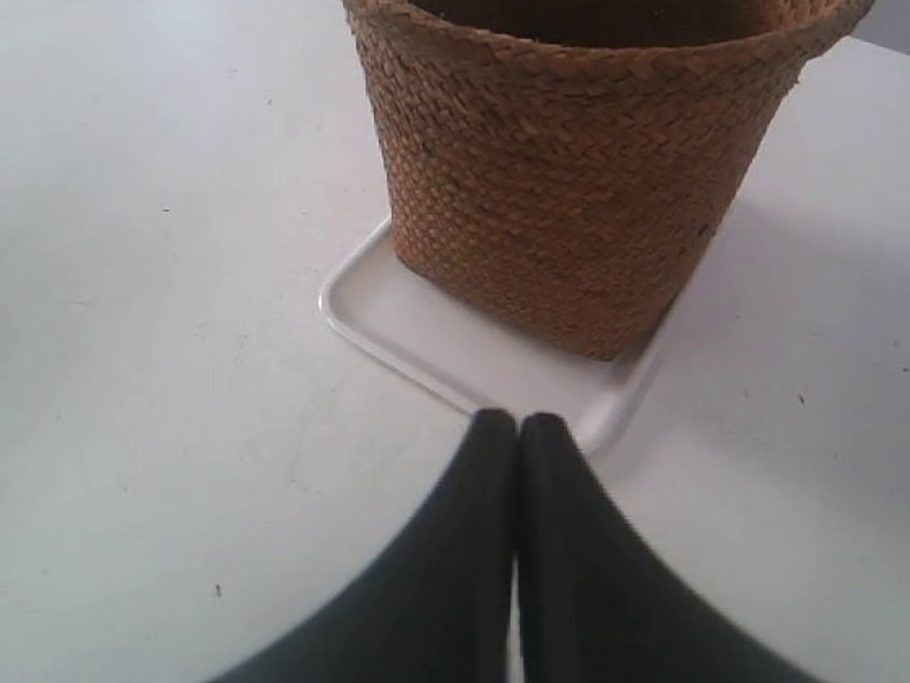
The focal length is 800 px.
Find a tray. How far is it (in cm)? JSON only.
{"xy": [470, 350], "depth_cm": 48.4}
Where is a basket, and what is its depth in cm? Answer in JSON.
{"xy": [585, 147], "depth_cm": 33.6}
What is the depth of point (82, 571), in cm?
38.7
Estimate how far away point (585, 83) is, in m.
0.292
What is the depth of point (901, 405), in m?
0.482
